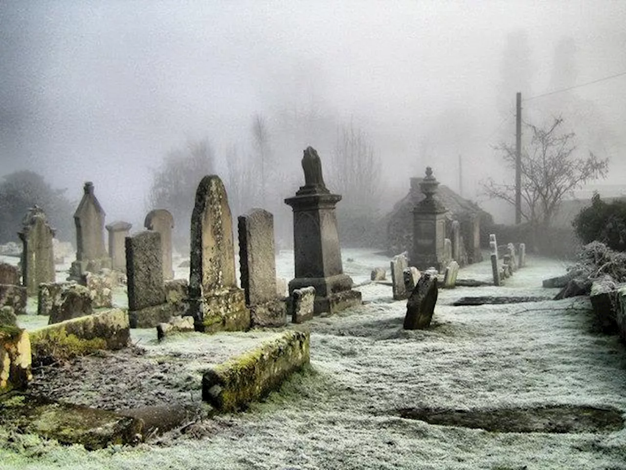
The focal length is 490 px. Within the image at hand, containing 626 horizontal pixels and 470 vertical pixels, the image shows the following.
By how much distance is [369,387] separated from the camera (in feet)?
14.1

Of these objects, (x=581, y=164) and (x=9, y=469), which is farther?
(x=581, y=164)

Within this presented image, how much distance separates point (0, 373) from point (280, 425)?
206 centimetres

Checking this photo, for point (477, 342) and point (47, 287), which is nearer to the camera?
point (477, 342)

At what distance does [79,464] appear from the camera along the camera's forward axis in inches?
94.7

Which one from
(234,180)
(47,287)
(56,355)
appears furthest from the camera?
(234,180)

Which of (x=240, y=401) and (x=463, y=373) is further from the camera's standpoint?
(x=463, y=373)

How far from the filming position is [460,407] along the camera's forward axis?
12.3 feet

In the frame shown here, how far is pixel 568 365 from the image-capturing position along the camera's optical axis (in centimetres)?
473

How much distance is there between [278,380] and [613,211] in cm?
1169

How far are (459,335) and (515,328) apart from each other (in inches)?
33.7

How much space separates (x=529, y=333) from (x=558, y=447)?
3733 millimetres

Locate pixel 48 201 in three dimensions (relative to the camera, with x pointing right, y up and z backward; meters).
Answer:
(-21.44, 2.72, -39.88)

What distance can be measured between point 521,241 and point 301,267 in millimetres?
19889

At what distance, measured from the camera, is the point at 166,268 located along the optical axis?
1505cm

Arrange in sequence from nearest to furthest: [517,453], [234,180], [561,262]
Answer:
[517,453], [561,262], [234,180]

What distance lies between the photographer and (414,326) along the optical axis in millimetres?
7008

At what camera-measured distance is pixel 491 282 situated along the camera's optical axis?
13961 mm

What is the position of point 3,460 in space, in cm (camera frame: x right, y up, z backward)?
(-152, -111, -242)

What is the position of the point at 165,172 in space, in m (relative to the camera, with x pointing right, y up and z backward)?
(-15.88, 6.75, -52.78)

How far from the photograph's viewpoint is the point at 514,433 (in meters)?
3.15

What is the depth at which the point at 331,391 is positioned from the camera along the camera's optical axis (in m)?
4.15

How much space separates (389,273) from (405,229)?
880cm
